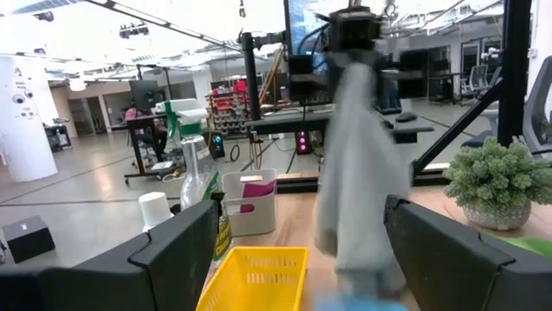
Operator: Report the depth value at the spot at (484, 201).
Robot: about 0.428 meters
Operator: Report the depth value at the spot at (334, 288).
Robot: about 0.378 meters
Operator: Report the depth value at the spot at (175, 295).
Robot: about 0.071 meters
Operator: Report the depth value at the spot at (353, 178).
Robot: about 0.286 meters
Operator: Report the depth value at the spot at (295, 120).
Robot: about 1.194 meters
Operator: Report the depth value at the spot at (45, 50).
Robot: about 4.680 meters
